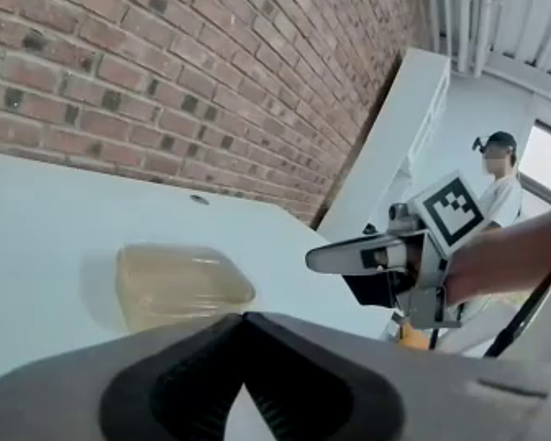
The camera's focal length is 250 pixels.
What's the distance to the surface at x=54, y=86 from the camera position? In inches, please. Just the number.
12.8
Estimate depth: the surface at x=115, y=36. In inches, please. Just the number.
14.1
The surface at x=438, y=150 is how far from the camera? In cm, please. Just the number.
226.7
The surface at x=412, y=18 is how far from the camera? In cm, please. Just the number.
127.4
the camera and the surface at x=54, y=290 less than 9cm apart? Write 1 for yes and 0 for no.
0
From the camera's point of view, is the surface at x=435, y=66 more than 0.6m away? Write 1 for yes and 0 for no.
1
